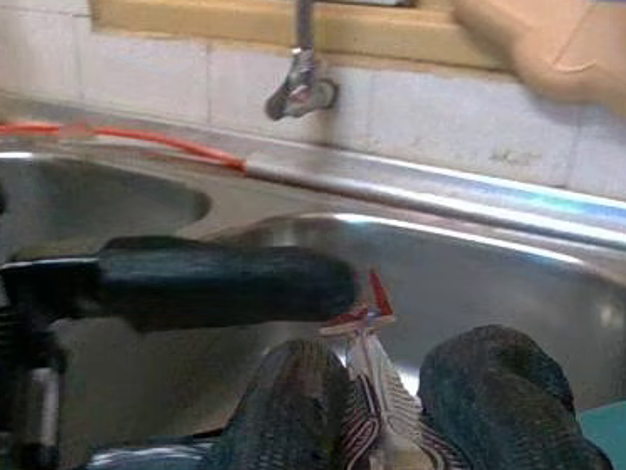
Determine whether the spoon at 381,432 is positioned at a distance of less than 20 centimetres from the camera.
A: No
B: Yes
B: Yes
Depth-wise, which is further back, the surface at 29,351 or the surface at 573,214?
A: the surface at 29,351
B: the surface at 573,214
B: the surface at 573,214
Camera distance of the surface at 417,172?
A: 118 centimetres
B: 63 centimetres
B: 63 centimetres
distance from camera to the surface at 106,123?
A: 176 centimetres
B: 80 centimetres
C: 386 centimetres
D: 847 centimetres
B: 80 centimetres
What distance separates the surface at 294,398 from the camera?
A: 8 centimetres
B: 13 centimetres
C: 5 centimetres
A: 8 centimetres
is the surface at 334,118 nearer to camera compared to the surface at 26,54
A: Yes
B: No
A: Yes
Q: distance between the spoon at 381,432 and the surface at 294,398?
A: 4 centimetres
B: 8 centimetres
C: 2 centimetres
D: 15 centimetres
C: 2 centimetres
